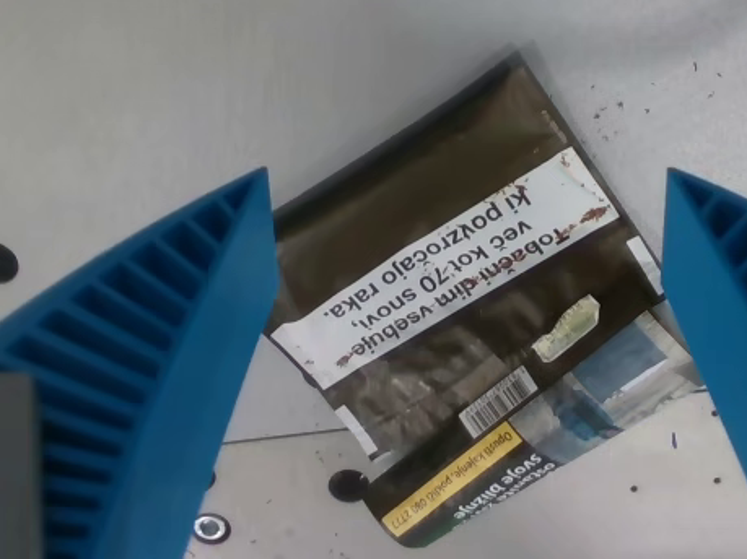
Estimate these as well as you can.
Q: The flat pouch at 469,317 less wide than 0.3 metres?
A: yep
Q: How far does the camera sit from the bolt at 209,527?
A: 44.3 centimetres
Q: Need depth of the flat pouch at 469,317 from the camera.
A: 38.4 centimetres
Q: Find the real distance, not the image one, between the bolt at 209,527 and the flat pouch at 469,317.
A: 16.5 centimetres
